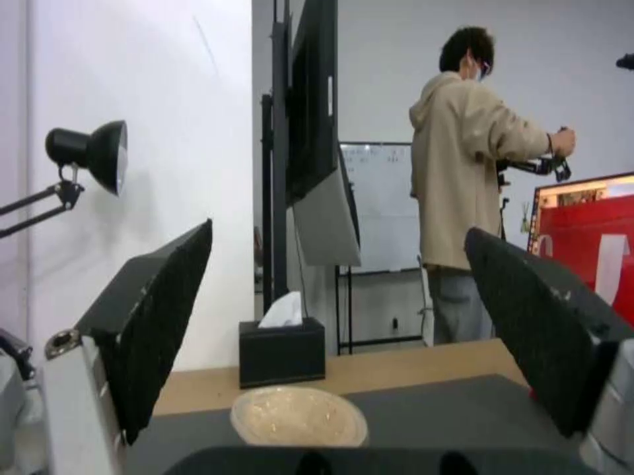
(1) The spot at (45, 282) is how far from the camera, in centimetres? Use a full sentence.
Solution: The distance from the camera to the spot at (45, 282) is 82.3 cm.
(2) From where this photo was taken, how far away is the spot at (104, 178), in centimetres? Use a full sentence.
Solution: The camera is separated from the spot at (104, 178) by 58.6 cm.
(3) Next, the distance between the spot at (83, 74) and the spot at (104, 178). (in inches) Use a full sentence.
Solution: The 3D distance between the spot at (83, 74) and the spot at (104, 178) comes to 16.2 in.
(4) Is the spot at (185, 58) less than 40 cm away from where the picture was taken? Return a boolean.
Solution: false
